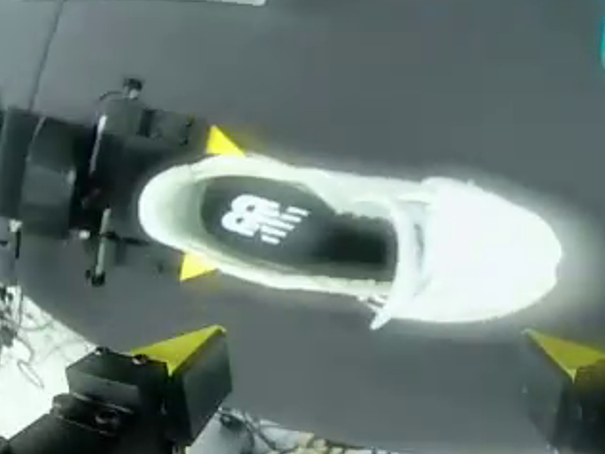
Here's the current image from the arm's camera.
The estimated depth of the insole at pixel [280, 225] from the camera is 30 centimeters.
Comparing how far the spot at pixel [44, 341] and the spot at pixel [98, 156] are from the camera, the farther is the spot at pixel [44, 341].
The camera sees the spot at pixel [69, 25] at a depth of 36 centimeters.
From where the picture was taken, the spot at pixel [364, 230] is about 32 centimeters away.
